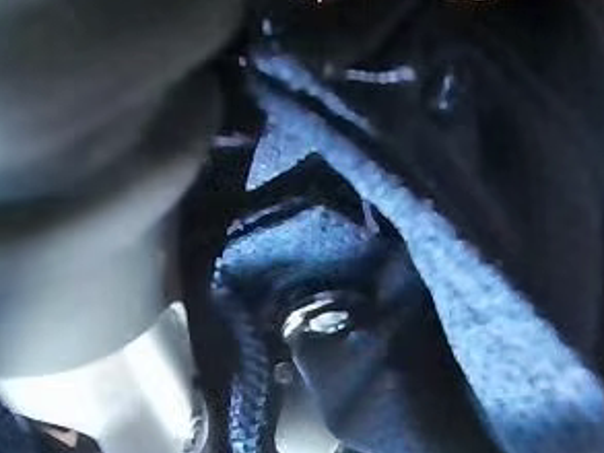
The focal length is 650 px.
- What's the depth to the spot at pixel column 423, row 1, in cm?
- 8.1 cm
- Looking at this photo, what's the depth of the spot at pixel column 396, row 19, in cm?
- 8.2 cm
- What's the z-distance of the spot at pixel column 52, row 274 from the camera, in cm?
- 6.4 cm
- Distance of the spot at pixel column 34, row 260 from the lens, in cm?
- 6.2 cm
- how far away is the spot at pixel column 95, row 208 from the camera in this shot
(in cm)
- 6.1 cm
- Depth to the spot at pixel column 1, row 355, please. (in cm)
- 7.2 cm
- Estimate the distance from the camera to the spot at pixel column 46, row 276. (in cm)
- 6.4 cm
